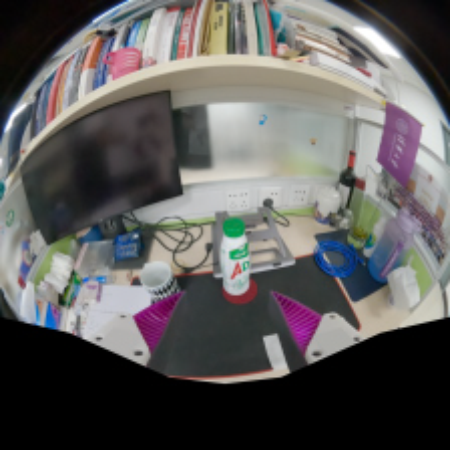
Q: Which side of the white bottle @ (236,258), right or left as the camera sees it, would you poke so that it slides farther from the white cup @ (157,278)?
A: left
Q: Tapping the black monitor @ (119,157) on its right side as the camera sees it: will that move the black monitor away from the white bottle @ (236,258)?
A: yes
